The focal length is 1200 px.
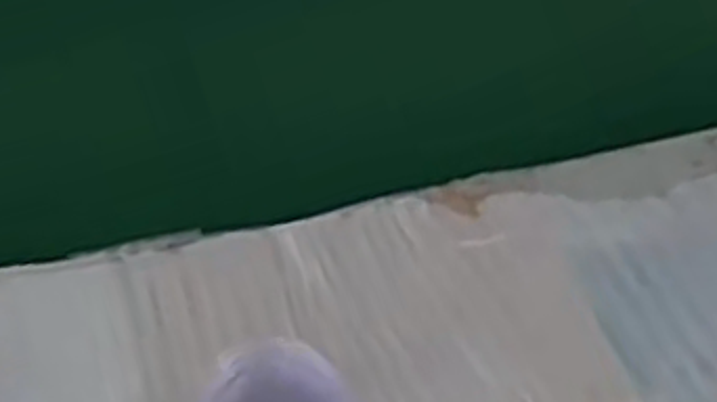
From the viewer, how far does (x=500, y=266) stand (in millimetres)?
425

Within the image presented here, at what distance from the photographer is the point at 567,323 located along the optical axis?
1.356ft

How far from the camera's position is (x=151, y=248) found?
0.424 m

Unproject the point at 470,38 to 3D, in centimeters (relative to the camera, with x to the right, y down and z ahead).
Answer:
(11.1, -16.1, 119.2)

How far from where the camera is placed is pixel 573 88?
1.245 meters

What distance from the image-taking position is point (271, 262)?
0.418 m

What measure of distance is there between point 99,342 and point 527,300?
0.479ft

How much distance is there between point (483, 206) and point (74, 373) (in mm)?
157

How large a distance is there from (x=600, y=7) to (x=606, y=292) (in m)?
0.832

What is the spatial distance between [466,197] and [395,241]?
0.035 m

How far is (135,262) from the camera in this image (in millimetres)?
415

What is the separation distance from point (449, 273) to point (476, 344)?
0.094 feet

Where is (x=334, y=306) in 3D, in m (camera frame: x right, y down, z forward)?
(-0.008, 0.036, 0.410)

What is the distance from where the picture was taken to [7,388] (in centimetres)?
38.3

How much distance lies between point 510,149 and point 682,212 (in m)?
0.791

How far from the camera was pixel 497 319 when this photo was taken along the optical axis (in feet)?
1.353

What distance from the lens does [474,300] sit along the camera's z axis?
41.6 centimetres

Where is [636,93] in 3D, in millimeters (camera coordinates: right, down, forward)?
(286, -112, 1251)
